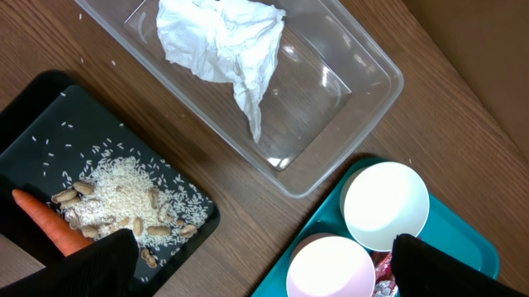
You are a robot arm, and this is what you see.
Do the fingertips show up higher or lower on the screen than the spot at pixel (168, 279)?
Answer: In the 2D image, the fingertips appear higher than the spot at pixel (168, 279).
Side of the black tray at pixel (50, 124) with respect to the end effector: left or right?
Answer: That's left.
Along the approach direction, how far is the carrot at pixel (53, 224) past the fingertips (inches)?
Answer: About 7.1 in.
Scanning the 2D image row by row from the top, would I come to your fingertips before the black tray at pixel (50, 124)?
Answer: No.
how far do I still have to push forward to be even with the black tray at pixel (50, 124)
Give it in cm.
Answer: Estimated 24.5 cm.
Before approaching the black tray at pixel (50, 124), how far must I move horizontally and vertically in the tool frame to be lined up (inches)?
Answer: To center the black tray at pixel (50, 124) on the tool axis, the gripper moves 10.8 in to the left and 1.9 in down.
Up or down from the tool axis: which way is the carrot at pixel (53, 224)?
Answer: To aim directly at the carrot at pixel (53, 224), the end effector must shift, in its own frame, down.
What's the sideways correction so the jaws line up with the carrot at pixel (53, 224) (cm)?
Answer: 26.2 cm to the left to line up with the carrot at pixel (53, 224).
